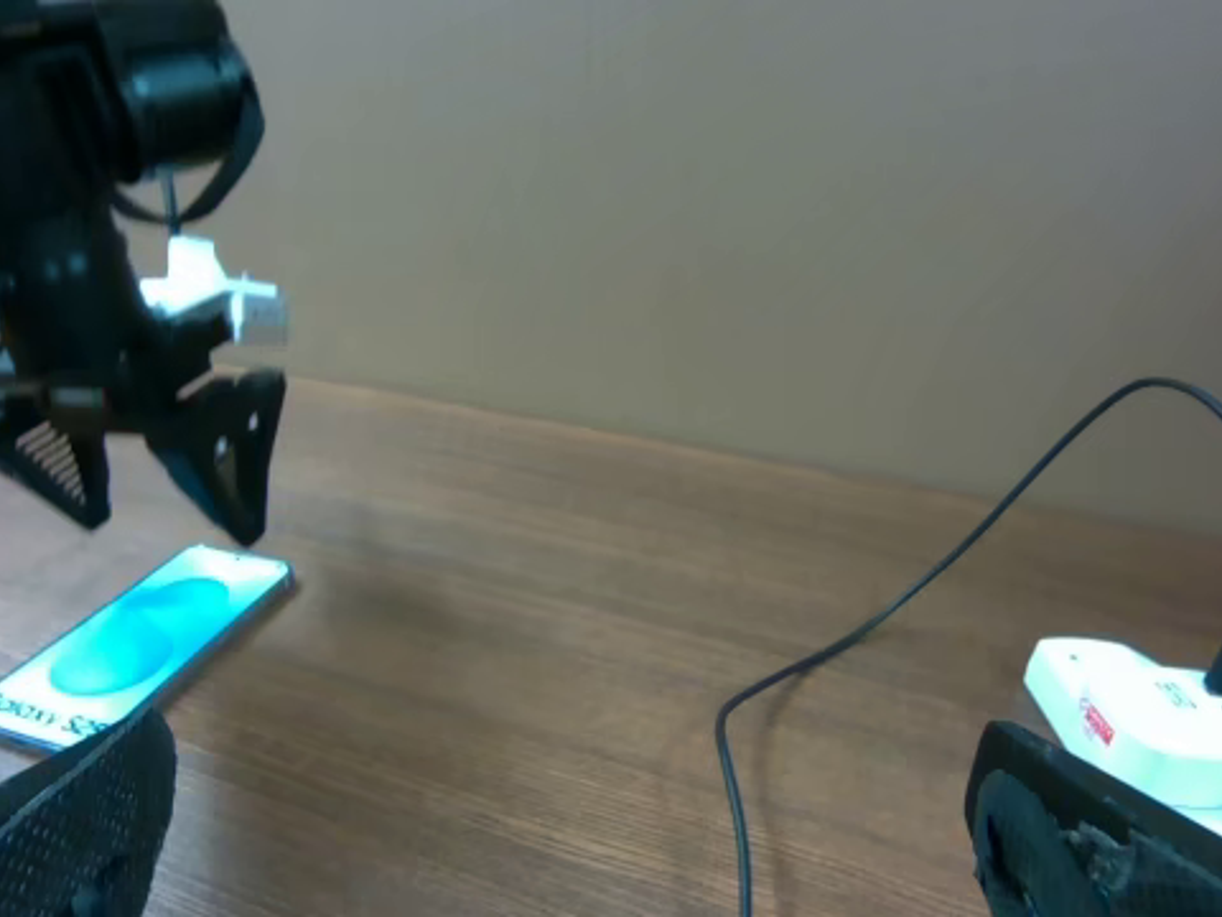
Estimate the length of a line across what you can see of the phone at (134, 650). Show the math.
True size ≈ 14.4 cm
Edge pixels: (9, 740), (264, 558)
Size in pixels = sqrt((264 - 9)^2 + (740 - 558)^2) = 313 px
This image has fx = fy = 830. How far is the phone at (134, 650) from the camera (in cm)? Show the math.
Depth = focal length * true size / size in pixels = 830 * 14.4 / 313 = 38.2 cm
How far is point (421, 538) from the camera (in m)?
0.491
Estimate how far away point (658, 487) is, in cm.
57.0
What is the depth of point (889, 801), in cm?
32.9
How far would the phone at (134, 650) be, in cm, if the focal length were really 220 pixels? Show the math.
Depth = focal length * true size / size in pixels = 220 * 14.4 / 313 = 10.1 cm
